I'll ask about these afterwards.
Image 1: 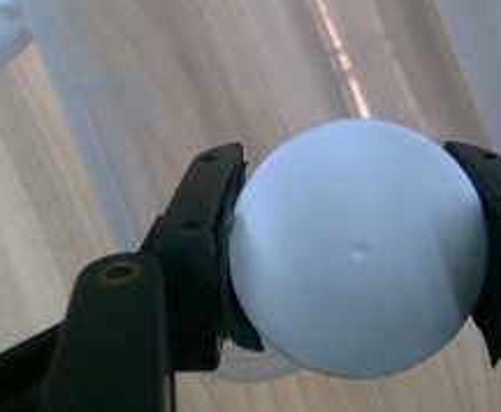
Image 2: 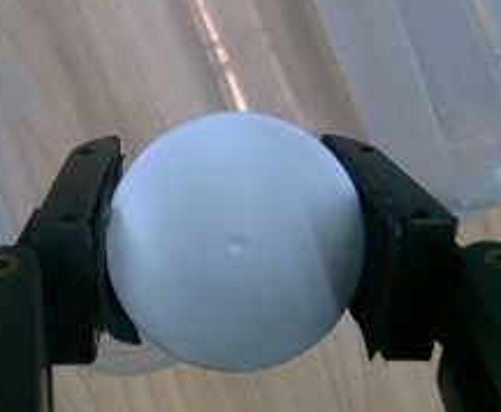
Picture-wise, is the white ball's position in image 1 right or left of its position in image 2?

right

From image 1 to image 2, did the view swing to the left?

no

